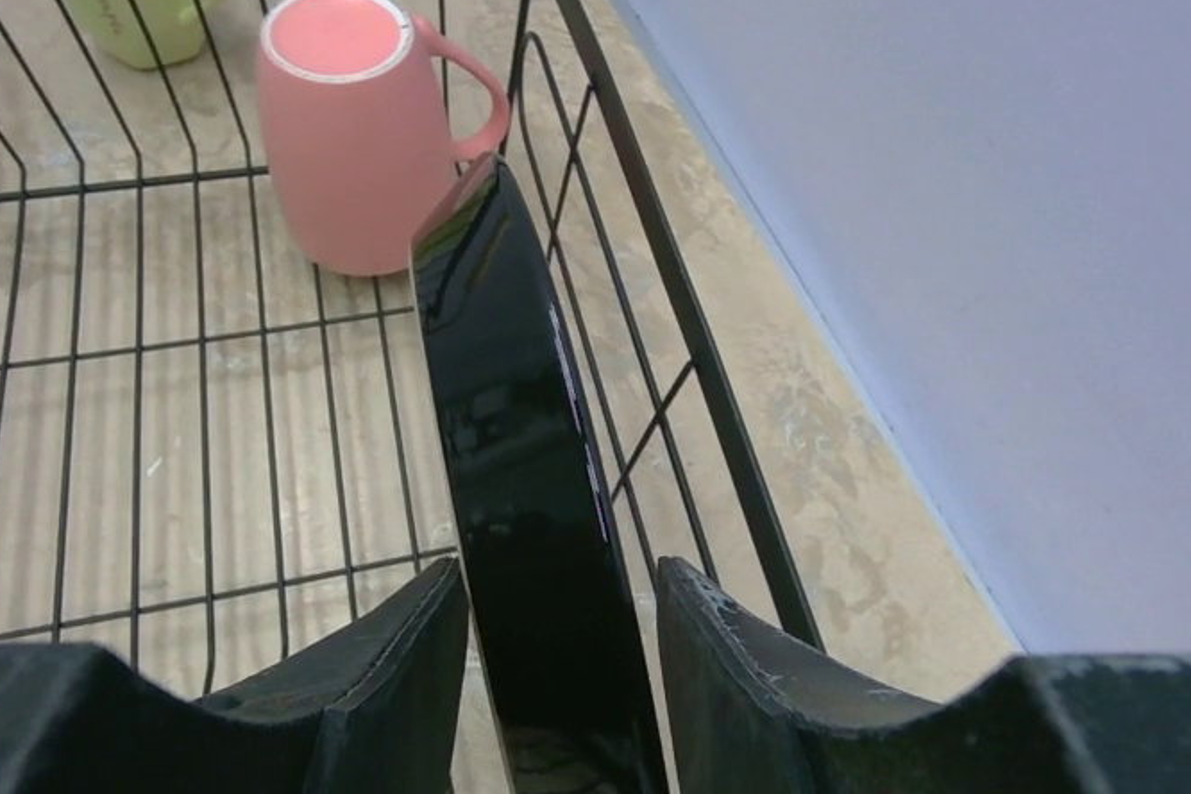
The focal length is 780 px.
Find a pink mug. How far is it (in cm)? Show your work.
Pixel: (362, 149)
Endpoints: (284, 212), (426, 21)
Apparent span = √((426 − 284)² + (212 − 21)²) = 238 px
Physical span ≈ 10.2 cm
Distance = focal length × physical span / apparent span = 780 × 10.2 / 238 = 33.4 cm
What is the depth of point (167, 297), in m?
0.378
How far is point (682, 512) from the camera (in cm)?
35.2
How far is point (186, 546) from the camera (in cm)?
32.0
